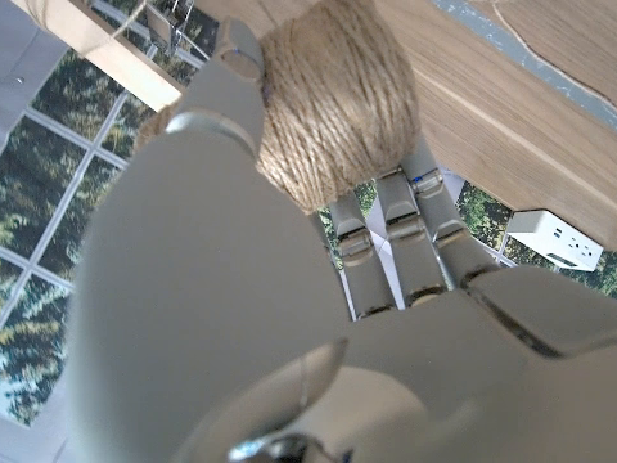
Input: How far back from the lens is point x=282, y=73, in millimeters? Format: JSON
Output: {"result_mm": 101}
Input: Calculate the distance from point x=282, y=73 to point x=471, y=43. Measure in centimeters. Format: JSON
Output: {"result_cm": 31.1}
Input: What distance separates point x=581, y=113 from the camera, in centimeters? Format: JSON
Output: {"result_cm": 29.8}
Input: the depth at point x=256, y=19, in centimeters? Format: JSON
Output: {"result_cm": 51.0}
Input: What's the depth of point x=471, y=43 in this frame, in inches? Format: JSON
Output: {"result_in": 12.1}
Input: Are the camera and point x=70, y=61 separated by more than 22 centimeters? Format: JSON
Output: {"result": true}
